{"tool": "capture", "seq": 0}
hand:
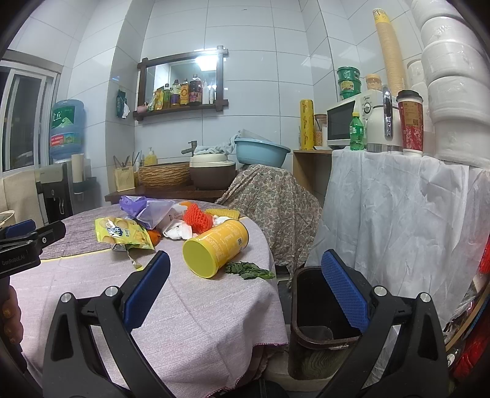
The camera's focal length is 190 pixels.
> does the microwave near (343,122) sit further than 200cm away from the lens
No.
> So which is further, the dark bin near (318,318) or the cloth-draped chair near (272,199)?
The cloth-draped chair.
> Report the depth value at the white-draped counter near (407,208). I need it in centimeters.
~33.4cm.
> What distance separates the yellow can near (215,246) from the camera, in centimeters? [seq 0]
~28.1cm.
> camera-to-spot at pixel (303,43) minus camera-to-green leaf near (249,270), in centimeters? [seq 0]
~87.2cm.
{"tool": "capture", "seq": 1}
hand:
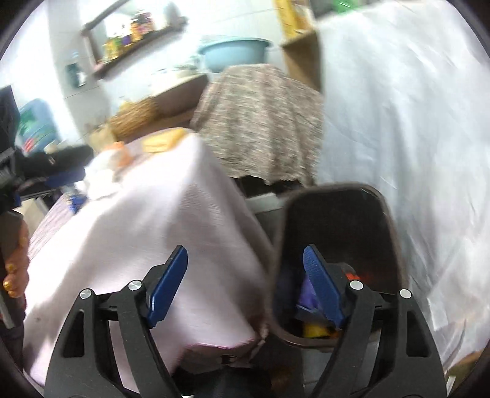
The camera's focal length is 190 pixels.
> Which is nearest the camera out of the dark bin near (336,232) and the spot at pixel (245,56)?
The dark bin near (336,232).
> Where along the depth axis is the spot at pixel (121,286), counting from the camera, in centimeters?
~11.7cm.
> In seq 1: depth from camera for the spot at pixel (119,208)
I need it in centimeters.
~21.7cm.
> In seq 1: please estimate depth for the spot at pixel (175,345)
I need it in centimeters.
~14.7cm.
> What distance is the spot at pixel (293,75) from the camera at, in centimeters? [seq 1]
~97.9cm.
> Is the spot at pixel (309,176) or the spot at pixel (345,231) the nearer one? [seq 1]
The spot at pixel (345,231).
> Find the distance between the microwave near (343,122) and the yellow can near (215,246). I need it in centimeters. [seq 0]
~87.8cm.
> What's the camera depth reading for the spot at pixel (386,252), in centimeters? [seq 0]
~37.6cm.
